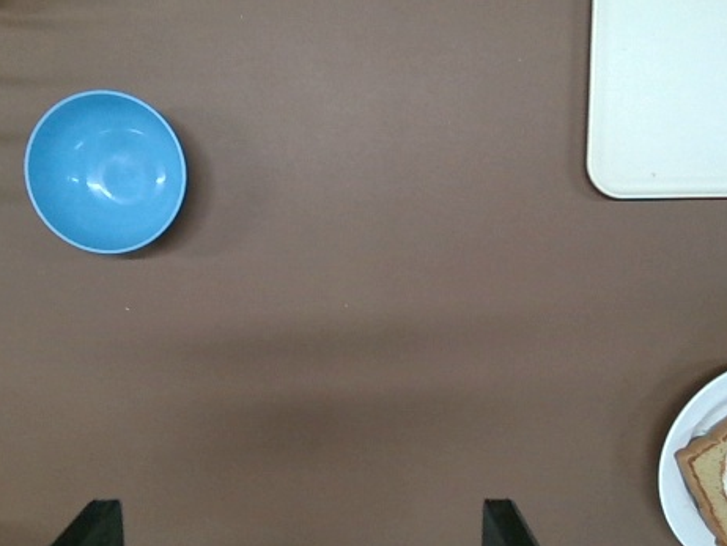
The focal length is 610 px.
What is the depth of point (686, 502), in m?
0.584
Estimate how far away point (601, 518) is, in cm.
60.2
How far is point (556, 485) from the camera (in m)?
0.597
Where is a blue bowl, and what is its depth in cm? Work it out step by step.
Location: (106, 173)
Opposite edges: (106, 90), (106, 252)
Size in the image = 252 - 90 = 162 px
Physical size: about 13.4 cm
Depth = focal length * physical size / size in the image = 610 * 13.4 / 162 = 50.5 cm
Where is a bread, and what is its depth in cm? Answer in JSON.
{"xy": [704, 457], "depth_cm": 55.3}
